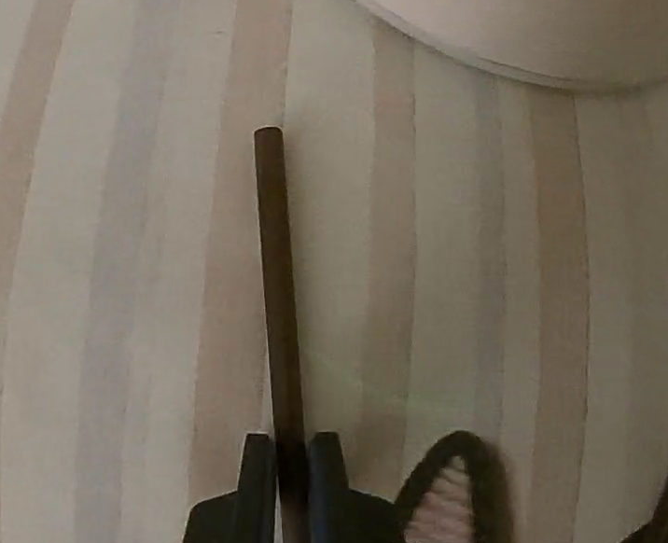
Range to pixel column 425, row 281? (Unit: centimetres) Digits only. 13.6
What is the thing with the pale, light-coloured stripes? It looks like a striped cloth covering the surface.
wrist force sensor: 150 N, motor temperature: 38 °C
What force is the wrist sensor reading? The wrist force sensor reads 150 N.
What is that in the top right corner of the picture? It is a pale, rounded object with a curved rim, only partly in view.
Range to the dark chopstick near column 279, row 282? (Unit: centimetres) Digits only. 12.8
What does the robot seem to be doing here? Gripping a thin stick
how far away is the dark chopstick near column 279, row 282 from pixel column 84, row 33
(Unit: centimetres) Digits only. 9.1
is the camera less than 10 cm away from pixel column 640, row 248 no
